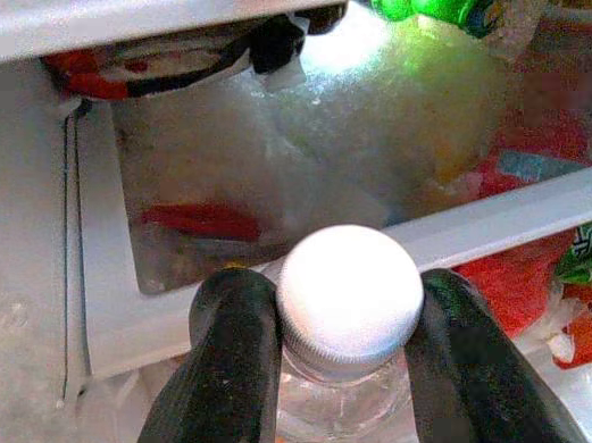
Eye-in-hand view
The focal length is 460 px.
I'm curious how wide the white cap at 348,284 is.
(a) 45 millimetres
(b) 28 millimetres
(b)
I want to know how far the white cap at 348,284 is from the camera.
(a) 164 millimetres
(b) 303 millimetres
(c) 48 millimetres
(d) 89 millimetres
(d)
